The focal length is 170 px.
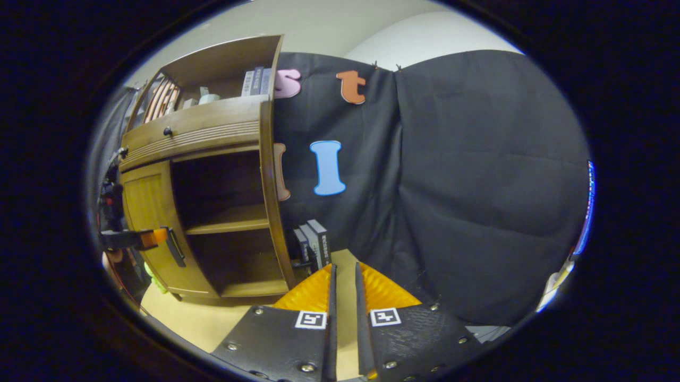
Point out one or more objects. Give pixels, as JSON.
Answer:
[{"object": "tabletop", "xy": [212, 318]}]

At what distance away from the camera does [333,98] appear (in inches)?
32.38

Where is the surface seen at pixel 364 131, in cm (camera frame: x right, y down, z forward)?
(13.5, -41.2, 90.8)

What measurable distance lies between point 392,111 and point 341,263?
1.033 m

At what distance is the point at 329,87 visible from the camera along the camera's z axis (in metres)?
0.808

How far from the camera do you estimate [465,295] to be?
554 mm

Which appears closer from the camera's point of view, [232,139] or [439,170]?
[232,139]

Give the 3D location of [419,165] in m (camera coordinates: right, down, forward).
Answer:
(0.422, -0.180, 0.834)

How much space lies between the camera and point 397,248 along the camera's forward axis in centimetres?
104.0

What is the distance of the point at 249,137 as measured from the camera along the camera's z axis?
1.155ft

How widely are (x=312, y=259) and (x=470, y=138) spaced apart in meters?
0.894

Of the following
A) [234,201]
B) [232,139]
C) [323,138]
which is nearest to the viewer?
[232,139]

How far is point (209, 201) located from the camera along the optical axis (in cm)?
63.0

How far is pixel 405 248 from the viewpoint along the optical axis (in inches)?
39.12

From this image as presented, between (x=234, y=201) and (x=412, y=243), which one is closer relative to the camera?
(x=234, y=201)

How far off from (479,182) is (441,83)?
644 mm

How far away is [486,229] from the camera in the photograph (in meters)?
0.524

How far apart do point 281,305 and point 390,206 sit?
983mm
